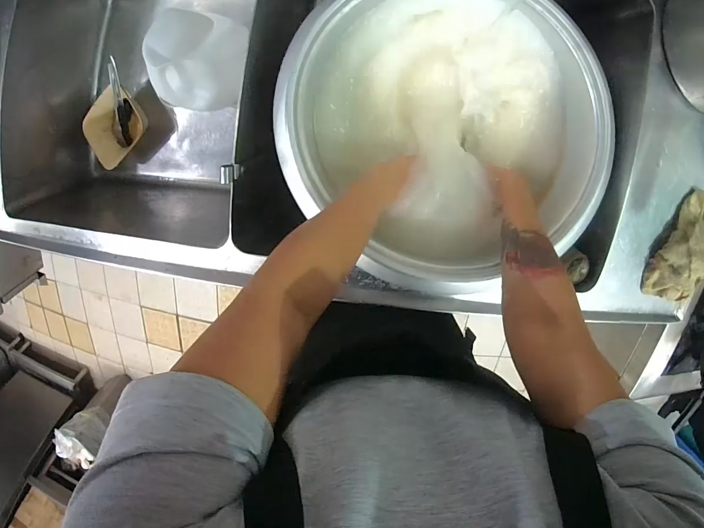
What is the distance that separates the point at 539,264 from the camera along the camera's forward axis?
339 mm

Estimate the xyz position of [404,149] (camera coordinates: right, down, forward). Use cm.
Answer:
(7.5, -16.7, 51.1)

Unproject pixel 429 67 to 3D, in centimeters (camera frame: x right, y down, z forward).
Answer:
(10.4, -28.3, 46.4)

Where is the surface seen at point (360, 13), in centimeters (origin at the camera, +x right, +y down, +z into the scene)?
(0.1, -33.6, 41.0)

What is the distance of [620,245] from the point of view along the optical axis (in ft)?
1.382

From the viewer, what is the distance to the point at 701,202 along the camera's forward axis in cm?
36.5

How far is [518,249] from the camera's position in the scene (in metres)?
0.365

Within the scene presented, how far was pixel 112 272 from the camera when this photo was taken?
144.3 centimetres

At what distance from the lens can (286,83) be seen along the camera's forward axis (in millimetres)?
383

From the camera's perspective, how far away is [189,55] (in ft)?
1.442

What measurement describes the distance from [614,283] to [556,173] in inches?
7.81

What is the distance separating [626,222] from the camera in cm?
40.8

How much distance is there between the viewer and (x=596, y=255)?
1.469 ft

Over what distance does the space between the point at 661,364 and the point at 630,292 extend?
0.961 ft
